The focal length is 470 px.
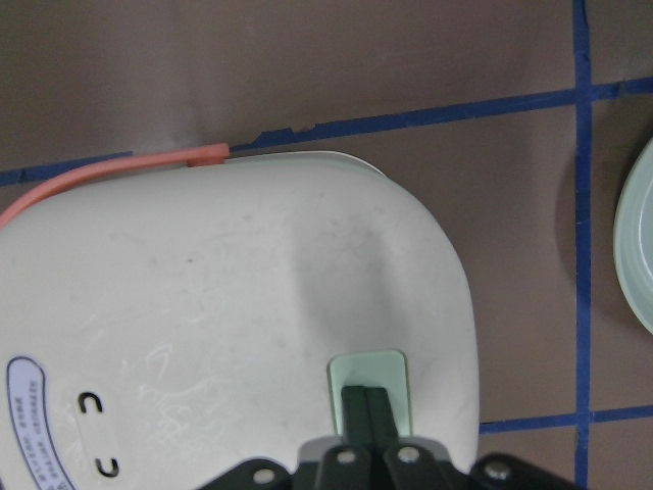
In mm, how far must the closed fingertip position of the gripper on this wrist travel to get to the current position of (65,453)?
104

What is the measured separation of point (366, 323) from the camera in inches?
5.87

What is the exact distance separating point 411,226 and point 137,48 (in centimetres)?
24.6

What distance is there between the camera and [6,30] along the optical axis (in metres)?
0.30

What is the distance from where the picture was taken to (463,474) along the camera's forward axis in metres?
0.11

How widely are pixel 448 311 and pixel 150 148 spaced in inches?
9.70

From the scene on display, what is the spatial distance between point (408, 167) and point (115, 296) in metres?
0.22

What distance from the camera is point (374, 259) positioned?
0.15 m

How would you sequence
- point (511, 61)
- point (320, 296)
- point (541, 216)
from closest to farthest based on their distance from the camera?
point (320, 296) < point (511, 61) < point (541, 216)

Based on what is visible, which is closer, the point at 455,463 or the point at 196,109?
the point at 455,463

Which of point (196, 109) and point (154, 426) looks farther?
point (196, 109)

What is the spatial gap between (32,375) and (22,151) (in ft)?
0.74

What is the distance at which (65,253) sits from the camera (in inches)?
5.83

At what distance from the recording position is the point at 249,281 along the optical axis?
0.15 metres

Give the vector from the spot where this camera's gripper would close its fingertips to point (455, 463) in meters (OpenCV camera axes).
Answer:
(0.032, 0.018, 0.005)

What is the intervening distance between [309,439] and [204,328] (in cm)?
5.2

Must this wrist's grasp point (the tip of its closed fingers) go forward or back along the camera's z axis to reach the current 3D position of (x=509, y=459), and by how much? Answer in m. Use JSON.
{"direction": "back", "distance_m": 0.052}

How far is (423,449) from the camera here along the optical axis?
0.381 ft

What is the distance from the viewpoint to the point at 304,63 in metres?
0.30

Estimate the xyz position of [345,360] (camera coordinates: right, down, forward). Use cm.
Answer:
(0.4, 3.8, 15.1)

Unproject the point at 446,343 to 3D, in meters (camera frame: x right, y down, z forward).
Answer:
(0.037, 0.033, 0.154)

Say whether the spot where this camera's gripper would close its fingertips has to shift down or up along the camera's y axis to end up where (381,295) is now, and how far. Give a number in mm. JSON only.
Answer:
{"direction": "up", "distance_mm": 43}

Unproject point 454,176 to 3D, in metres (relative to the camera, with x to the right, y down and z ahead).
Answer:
(0.082, -0.044, 0.316)

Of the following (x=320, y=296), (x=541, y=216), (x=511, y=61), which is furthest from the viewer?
(x=541, y=216)

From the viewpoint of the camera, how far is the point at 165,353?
0.497 feet

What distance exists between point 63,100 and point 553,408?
0.41 metres

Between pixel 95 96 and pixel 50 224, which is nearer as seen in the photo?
pixel 50 224
